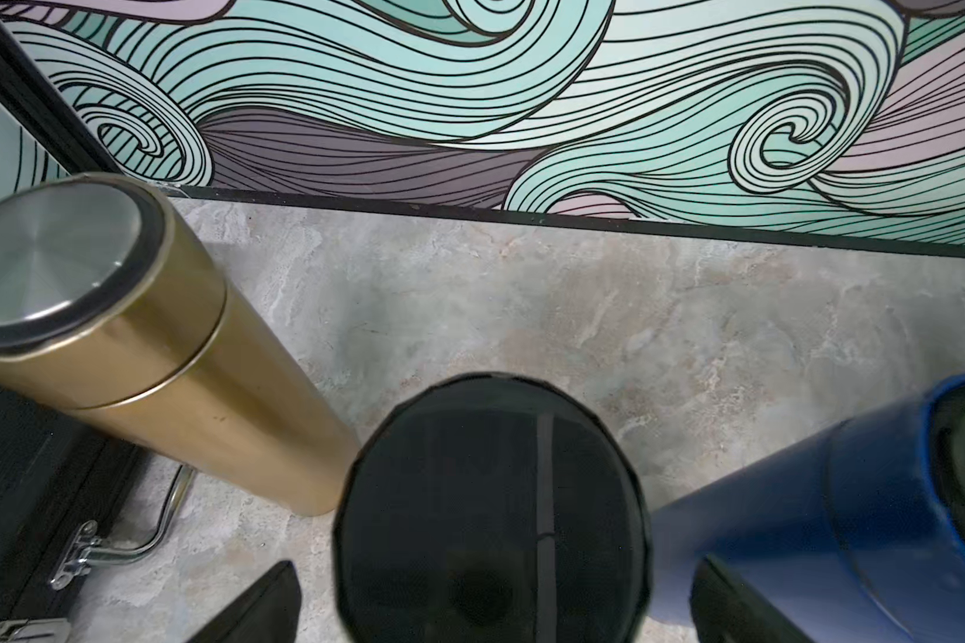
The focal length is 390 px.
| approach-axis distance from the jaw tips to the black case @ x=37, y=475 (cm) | 11 |
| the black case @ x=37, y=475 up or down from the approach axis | down |
